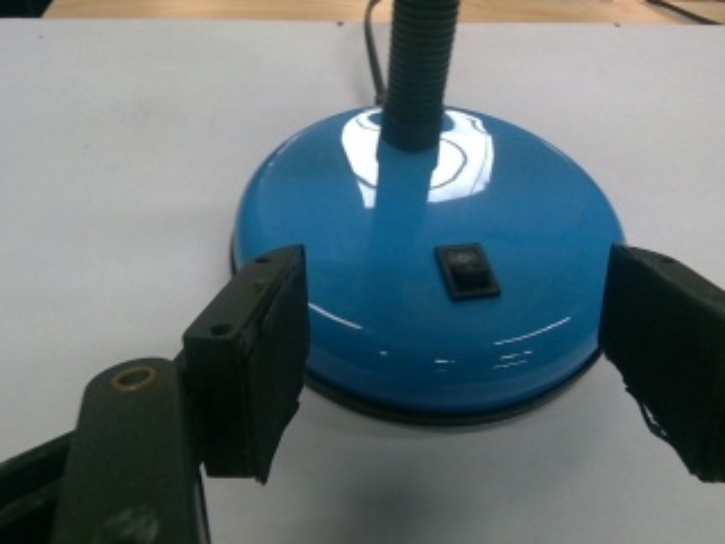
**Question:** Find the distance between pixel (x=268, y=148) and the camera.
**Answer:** 232 millimetres

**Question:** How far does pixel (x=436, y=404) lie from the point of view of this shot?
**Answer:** 138 millimetres

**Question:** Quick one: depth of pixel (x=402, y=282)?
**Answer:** 148 millimetres

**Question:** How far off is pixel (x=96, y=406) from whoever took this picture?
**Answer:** 65 millimetres

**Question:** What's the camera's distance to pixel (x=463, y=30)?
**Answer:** 329 millimetres

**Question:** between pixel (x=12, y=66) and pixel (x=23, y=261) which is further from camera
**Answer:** pixel (x=12, y=66)

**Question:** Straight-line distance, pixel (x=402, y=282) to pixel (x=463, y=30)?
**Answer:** 253 millimetres

